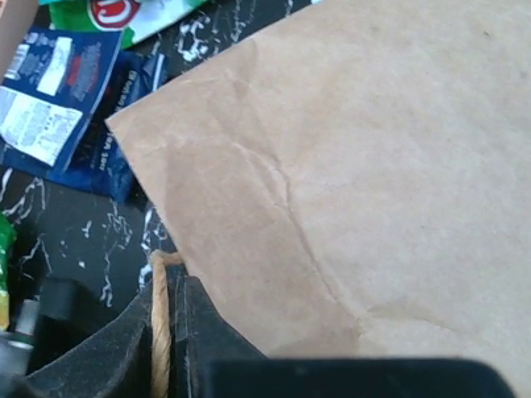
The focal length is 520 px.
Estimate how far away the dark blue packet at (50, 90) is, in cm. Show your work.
Real size: about 12.9 cm
Edge pixels: (21, 149), (80, 31)
Size in pixels = sqrt((80 - 21)^2 + (149 - 31)^2) = 132 px
Distance from the camera = focal length * real size / size in pixels = 520 * 12.9 / 132 = 50.8 cm
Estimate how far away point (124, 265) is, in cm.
47.5
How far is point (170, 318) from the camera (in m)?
0.107
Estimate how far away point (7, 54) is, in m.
0.578
